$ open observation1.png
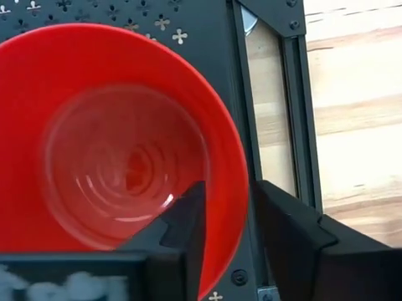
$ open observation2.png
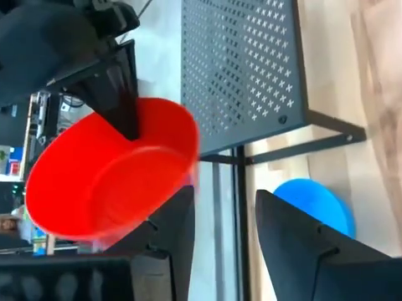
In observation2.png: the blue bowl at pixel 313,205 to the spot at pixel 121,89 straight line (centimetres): 30.0
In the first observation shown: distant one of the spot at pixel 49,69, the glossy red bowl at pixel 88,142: glossy red bowl at pixel 88,142
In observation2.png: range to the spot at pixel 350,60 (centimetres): 35.4
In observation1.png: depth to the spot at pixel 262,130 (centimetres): 27.2
